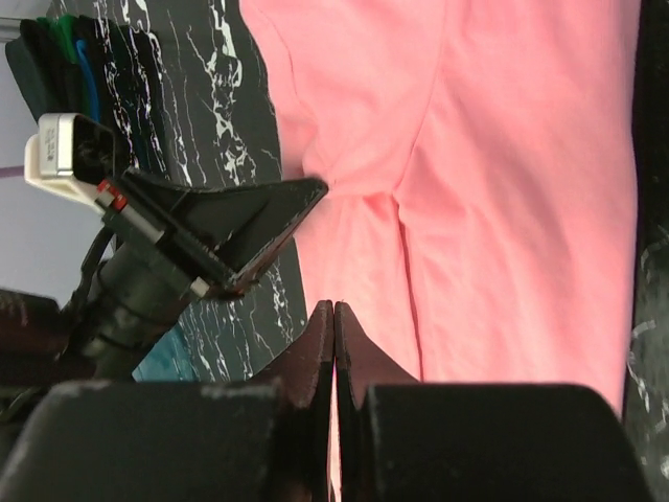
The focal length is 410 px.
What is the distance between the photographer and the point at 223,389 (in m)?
0.034

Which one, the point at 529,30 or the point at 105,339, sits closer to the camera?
the point at 529,30

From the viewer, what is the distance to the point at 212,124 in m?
0.369

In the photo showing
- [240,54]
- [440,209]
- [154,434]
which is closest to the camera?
[154,434]

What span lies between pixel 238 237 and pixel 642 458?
0.227m

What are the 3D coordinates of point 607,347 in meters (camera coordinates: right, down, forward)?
(0.114, 0.039, 0.171)

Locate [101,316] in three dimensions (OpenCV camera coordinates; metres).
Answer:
(-0.141, 0.036, 0.242)

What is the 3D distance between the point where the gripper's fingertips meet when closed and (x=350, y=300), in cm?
13.8

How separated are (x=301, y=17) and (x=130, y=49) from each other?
315mm

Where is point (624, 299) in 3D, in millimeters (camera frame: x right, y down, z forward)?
(114, 18, 162)

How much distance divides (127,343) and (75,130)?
0.133 m

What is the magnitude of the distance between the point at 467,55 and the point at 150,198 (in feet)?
0.608

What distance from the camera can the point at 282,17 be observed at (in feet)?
0.825

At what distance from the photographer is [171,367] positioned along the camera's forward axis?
64.9 centimetres

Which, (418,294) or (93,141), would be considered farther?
(93,141)

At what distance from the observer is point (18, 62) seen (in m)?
0.581

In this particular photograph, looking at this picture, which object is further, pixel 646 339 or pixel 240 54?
pixel 240 54

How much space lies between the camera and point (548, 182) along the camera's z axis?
168mm

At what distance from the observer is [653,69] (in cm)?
14.2

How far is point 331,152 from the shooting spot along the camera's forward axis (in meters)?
0.241

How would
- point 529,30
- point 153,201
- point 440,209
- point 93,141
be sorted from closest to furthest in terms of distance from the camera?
point 529,30, point 440,209, point 153,201, point 93,141

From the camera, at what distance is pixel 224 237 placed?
9.46 inches

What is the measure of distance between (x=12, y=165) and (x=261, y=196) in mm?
672

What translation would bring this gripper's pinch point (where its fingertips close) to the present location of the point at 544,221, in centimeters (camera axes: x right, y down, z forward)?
(9.0, -3.4, 2.5)

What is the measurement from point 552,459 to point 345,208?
0.783 feet

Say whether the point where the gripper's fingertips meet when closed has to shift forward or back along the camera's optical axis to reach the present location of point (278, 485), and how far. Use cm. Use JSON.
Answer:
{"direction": "back", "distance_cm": 11.0}

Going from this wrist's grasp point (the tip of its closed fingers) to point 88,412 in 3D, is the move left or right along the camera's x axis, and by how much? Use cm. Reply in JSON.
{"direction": "left", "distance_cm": 1.8}
